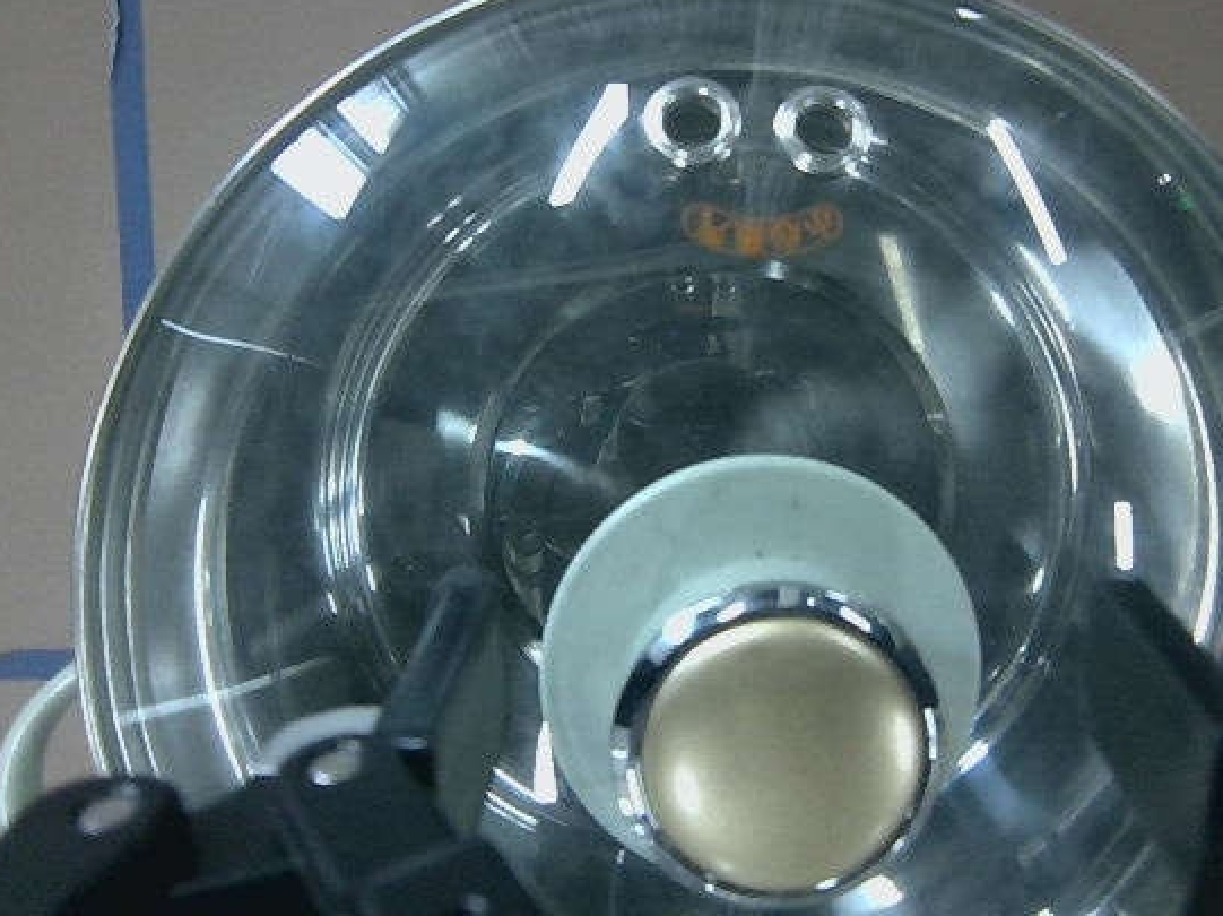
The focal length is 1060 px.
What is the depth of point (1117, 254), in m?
0.186
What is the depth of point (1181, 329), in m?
0.187
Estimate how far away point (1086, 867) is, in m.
0.190
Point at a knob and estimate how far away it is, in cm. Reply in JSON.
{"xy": [792, 740], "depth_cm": 13.6}
